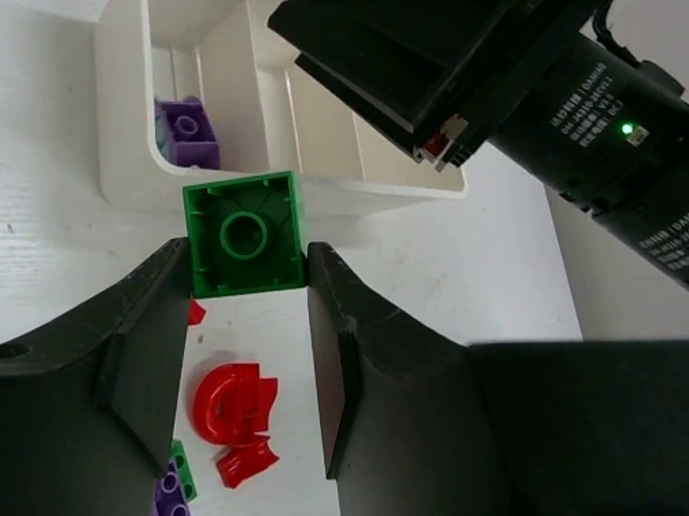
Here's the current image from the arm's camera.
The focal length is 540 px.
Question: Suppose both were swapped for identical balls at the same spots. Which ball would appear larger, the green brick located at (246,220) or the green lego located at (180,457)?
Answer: the green brick

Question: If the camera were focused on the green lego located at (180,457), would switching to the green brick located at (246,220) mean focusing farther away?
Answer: no

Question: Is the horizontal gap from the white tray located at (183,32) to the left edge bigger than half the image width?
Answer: no

